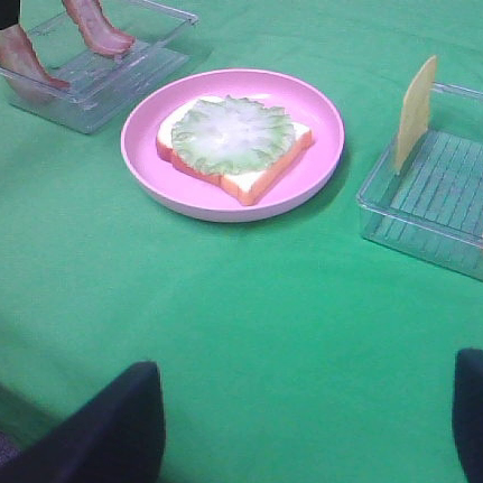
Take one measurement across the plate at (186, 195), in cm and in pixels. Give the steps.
Actual size ≈ 20.0 cm
Edge pixels: (121, 145), (342, 145)
Size in pixels = 342 - 121 = 221 px
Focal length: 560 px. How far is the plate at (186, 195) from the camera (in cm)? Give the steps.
Depth = focal length × actual size / size in pixels = 560 × 20.0 / 221 = 50.7 cm
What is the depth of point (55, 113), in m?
0.580
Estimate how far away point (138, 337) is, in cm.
40.6
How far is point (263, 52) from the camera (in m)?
0.666
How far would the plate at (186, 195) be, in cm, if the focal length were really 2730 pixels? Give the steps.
Depth = focal length × actual size / size in pixels = 2730 × 20.0 / 221 = 247.1 cm
